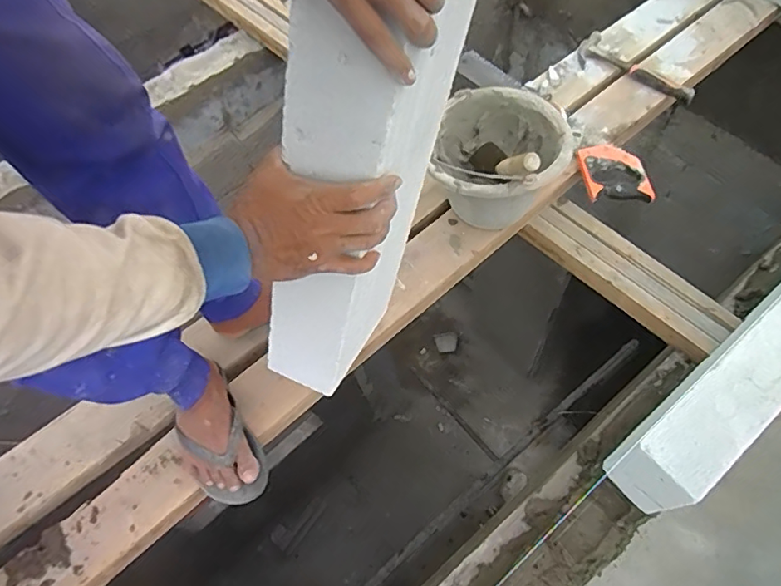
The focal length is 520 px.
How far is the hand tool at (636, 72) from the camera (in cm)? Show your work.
Edges: (582, 41), (695, 93)
Physical size across the view ≈ 28.0 cm
Size in the image = √((695 − 582)² + (93 − 41)²) = 124 px
Distance = focal length × physical size / size in the image = 520 × 28.0 / 124 = 117.4 cm
